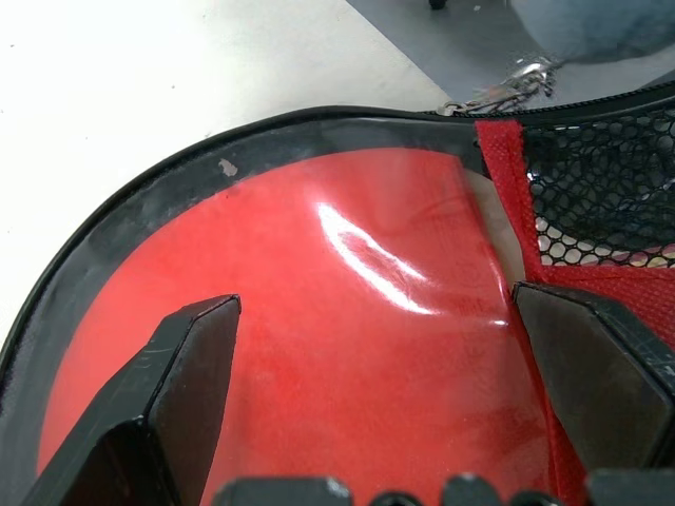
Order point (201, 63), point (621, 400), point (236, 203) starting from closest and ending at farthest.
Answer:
point (621, 400), point (236, 203), point (201, 63)

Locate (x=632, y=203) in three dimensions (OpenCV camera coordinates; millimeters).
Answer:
(79, -14, 109)

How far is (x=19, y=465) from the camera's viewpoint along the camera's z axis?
0.349ft

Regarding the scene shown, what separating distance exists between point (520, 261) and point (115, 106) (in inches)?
7.31

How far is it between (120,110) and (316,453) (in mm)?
174

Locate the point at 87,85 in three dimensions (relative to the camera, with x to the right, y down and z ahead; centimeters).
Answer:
(-12.1, -8.2, 20.0)

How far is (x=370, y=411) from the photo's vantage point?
10.4cm

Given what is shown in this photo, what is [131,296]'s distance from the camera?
128 mm

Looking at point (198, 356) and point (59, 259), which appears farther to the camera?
point (59, 259)

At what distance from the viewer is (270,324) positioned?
11.9 centimetres

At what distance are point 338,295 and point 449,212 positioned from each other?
0.041 metres

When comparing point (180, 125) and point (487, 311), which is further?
point (180, 125)

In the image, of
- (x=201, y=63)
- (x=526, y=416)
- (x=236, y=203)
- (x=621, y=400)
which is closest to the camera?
(x=621, y=400)

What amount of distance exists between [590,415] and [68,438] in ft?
0.281

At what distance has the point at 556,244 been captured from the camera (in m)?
0.112

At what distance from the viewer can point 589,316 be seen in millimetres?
76

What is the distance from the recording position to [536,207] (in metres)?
0.113

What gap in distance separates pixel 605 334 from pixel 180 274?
0.112m

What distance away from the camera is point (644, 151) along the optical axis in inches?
4.34

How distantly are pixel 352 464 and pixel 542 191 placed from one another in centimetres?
8.7

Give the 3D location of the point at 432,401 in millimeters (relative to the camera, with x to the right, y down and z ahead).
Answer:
(24, 37, 104)

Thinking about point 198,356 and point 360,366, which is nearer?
point 198,356

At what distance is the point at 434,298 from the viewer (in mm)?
115
